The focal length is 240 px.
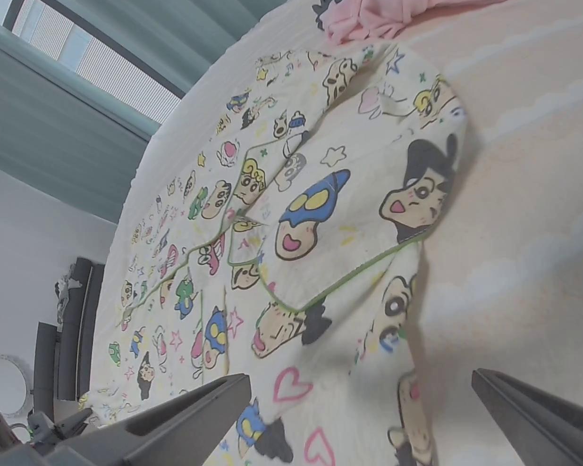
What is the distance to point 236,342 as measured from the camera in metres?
0.161

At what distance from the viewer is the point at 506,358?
0.215ft

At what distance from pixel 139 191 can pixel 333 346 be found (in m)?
0.995

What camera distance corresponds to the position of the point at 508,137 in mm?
96

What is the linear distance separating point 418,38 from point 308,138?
0.154m

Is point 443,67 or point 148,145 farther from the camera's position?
point 148,145

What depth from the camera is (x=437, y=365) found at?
8.4cm

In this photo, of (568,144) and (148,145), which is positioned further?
(148,145)

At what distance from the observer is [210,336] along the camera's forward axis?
18.7 cm

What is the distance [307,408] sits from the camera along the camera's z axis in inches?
4.29

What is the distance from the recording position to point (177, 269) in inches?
11.43

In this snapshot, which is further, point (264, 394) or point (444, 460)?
point (264, 394)

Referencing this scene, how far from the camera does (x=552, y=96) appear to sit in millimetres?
83

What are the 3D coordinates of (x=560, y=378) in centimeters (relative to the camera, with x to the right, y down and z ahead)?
(10.3, 5.7, 4.7)

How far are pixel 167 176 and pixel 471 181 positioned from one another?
0.637m

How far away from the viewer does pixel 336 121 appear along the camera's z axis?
190mm

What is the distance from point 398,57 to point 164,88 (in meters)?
1.910

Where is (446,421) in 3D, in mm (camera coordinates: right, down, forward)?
(63, 82, 72)

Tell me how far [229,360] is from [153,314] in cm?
19.7

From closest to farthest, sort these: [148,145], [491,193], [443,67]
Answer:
[491,193], [443,67], [148,145]

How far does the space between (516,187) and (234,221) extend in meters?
0.218

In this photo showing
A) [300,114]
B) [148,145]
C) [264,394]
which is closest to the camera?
[264,394]

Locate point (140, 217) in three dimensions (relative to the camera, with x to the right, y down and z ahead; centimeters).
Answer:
(-41.5, -4.6, 64.4)
